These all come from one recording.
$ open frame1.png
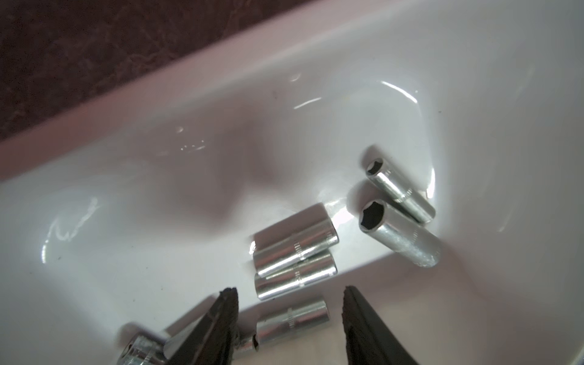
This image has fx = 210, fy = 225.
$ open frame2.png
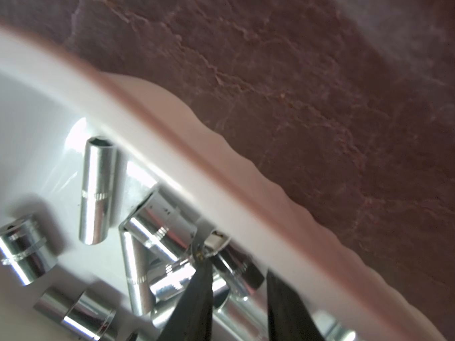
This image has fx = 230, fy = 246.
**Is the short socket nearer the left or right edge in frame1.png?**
right

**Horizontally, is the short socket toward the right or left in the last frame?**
left

